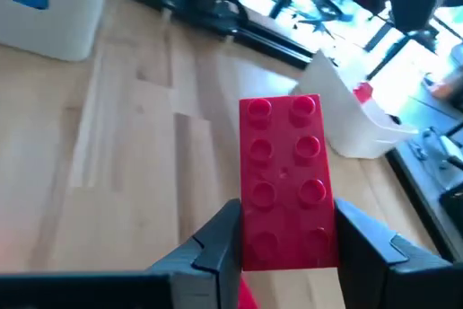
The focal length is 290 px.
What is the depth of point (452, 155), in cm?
335.6
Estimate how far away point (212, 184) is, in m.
0.297
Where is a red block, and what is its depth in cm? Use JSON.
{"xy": [289, 242], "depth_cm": 9.2}
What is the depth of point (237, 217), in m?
0.088
